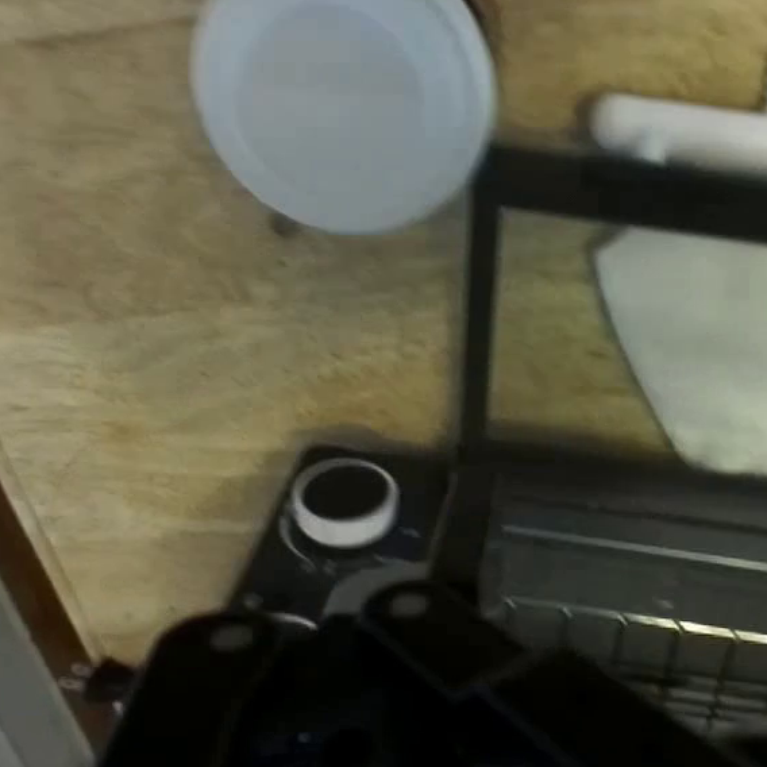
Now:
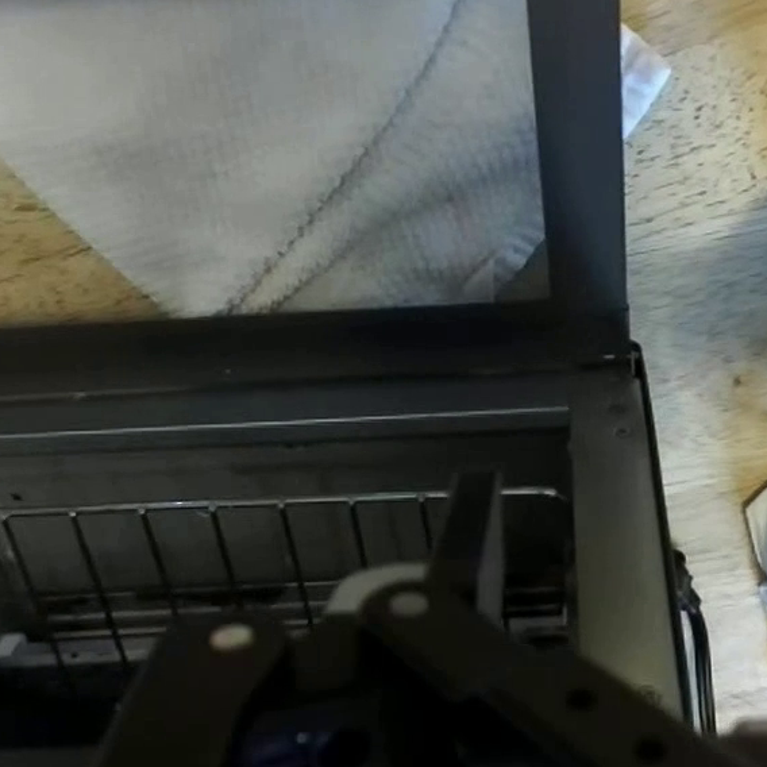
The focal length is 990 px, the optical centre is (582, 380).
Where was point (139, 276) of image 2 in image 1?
[677, 427]
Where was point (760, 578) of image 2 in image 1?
out of view
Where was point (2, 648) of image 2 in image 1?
hidden
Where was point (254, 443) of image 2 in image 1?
[747, 581]
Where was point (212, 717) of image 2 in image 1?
on the gripper
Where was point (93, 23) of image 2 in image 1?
[740, 249]
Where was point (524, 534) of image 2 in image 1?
out of view
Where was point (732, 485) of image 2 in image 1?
out of view
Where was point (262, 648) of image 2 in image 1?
on the gripper
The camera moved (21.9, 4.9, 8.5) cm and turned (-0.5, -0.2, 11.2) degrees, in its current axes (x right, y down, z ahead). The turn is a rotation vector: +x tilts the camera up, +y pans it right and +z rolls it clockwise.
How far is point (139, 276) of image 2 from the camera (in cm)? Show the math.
Match in image 1: (677, 427)
Lens distortion: small
With the camera's turn undone = (677, 427) rotated by (0.5, 0.2, -11.2) degrees = (687, 399)
Parallax in x = 687 - 139 = 548 px
Pixels from centre = 687 - 582 = 105 px
Depth = (focal length × move right - pixels from centre × move ahead) / parallax = (990 × 21.9 - 105 × 8.5) / 548 = (21681 - 892.5) / 548 = 20788.5 / 548 = 37.9 cm
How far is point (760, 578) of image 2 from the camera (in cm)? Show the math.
Match in image 1: out of view, so can't triangulate
Depth by eye ≈ 47.4 cm
